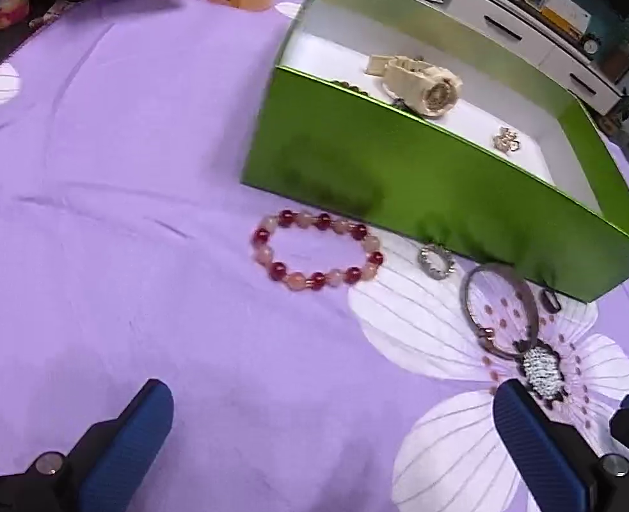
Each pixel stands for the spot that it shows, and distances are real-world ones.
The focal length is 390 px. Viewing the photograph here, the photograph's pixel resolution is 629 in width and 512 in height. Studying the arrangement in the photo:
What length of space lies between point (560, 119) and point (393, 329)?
31.6 cm

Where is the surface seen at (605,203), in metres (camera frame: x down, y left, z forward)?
(-0.046, -0.239, 0.258)

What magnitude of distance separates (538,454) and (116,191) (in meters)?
0.20

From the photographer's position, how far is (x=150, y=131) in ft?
0.66

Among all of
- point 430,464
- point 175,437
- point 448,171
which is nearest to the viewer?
point 175,437

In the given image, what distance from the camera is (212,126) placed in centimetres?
21.7

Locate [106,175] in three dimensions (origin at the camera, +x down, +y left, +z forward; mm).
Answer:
(-41, 105, 176)

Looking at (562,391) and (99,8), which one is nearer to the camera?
(562,391)

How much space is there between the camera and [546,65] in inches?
64.08

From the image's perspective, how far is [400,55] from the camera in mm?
319

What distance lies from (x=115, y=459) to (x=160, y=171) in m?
0.15

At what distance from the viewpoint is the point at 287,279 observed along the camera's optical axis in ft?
0.59

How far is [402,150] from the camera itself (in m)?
0.17

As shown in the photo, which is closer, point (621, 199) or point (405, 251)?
point (405, 251)

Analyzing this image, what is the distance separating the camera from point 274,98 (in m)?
0.16

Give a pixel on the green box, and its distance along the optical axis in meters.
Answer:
[428, 184], 0.184 meters

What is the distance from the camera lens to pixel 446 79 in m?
0.27

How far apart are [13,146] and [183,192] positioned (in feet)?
0.36
